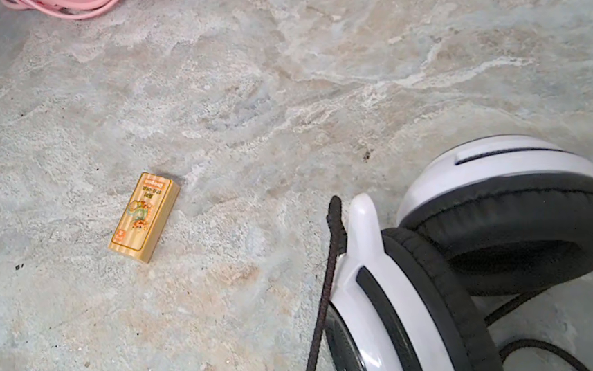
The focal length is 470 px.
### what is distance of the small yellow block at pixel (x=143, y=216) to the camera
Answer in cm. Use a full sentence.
The depth of the small yellow block at pixel (x=143, y=216) is 32.8 cm.

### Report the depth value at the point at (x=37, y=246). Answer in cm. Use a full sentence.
Seen from the camera, the point at (x=37, y=246) lies at a depth of 34.7 cm.

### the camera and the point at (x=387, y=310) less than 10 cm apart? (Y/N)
N

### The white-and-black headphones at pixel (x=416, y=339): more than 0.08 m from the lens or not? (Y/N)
Y

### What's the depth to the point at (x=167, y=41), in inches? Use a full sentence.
Seen from the camera, the point at (x=167, y=41) lies at a depth of 16.6 in.

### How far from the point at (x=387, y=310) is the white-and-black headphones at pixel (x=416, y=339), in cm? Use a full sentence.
distance from the white-and-black headphones at pixel (x=416, y=339) to the point at (x=387, y=310) is roughly 1.6 cm

